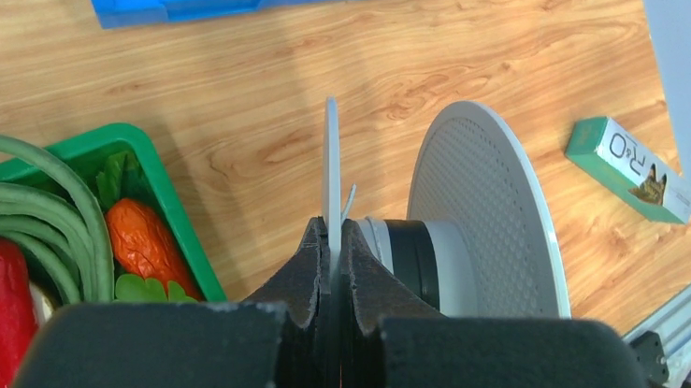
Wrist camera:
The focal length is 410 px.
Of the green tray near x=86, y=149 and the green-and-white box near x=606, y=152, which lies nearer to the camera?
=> The green tray is closer.
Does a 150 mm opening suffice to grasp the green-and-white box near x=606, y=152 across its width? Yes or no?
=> yes
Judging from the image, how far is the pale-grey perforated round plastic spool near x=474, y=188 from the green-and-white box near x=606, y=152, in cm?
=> They're about 36.4 cm apart.
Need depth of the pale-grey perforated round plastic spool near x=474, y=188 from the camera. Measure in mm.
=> Its depth is about 168 mm.
